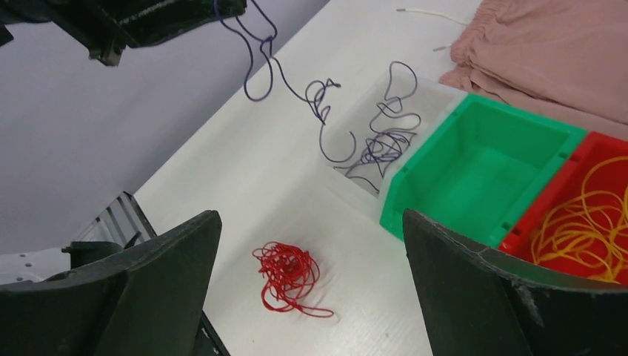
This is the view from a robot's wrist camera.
Operator: As seen in the frame, on which horizontal side of the fingertips is the red plastic bin @ [600, 147]?
Robot: right
Operator: Which way should the gripper move sideways to get away from the pink cloth @ [539, 50], left or right?
Robot: left
Operator: Ignoring horizontal offset, is the pink cloth @ [539, 50] down or up from the red plastic bin @ [600, 147] in the frame?
Robot: up
